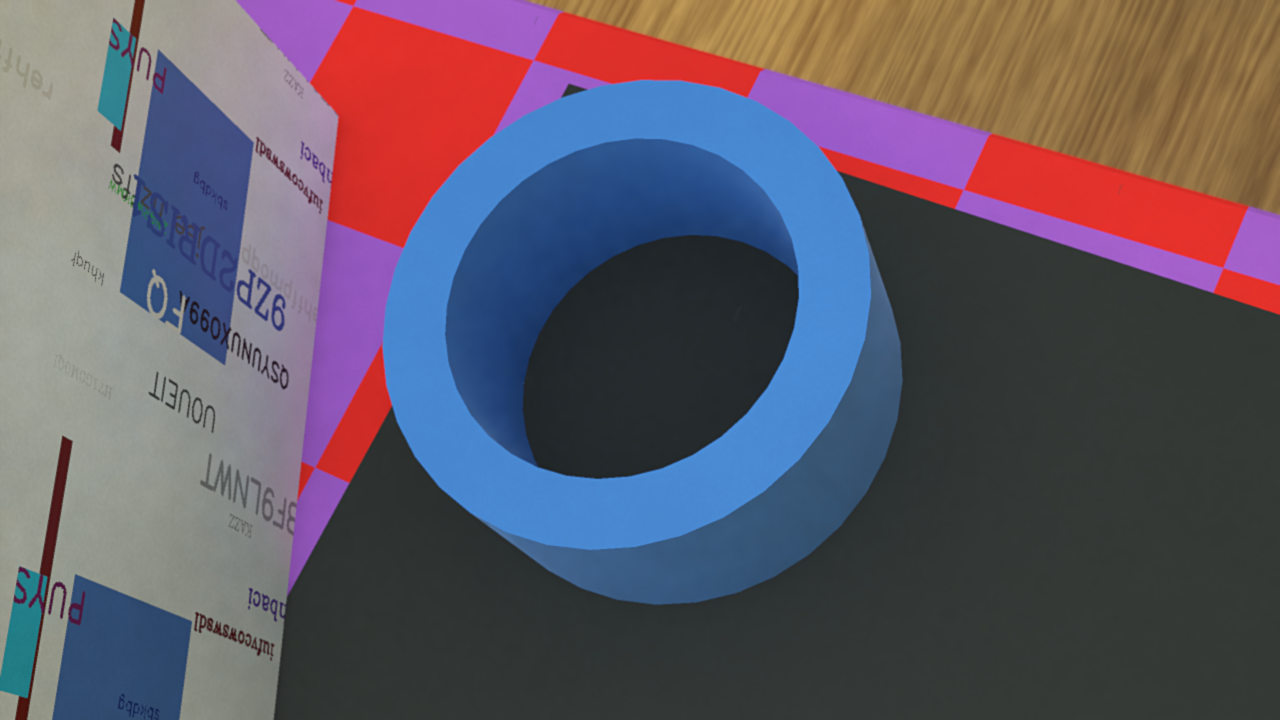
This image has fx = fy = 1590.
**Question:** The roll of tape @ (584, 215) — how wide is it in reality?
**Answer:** Roughly 11.4 centimeters

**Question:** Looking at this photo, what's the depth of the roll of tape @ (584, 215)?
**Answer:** Roughly 36.6 centimeters

